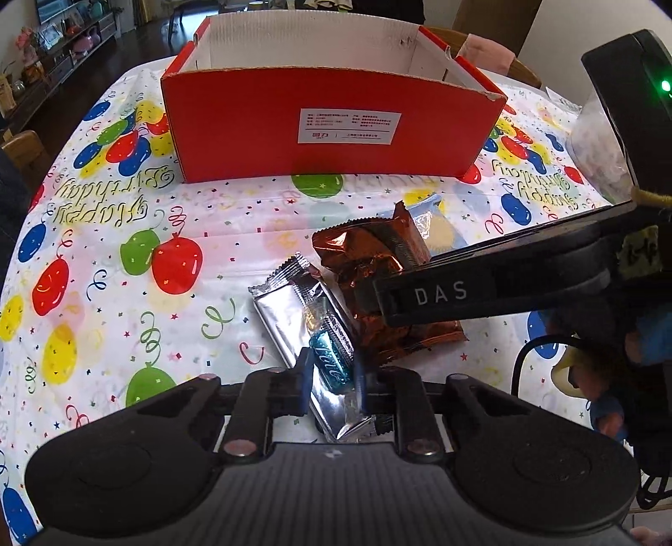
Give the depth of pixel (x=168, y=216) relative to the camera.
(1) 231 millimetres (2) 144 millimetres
1
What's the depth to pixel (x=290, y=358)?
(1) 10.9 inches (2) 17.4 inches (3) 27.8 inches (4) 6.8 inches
4
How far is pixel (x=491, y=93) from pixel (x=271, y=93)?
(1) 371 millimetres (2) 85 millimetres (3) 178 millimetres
3
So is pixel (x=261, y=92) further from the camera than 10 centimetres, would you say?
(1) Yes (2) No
1
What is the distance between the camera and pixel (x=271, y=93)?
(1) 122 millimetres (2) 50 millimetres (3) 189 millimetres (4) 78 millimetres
3
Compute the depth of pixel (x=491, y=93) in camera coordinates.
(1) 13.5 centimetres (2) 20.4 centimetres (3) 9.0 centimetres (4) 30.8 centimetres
2
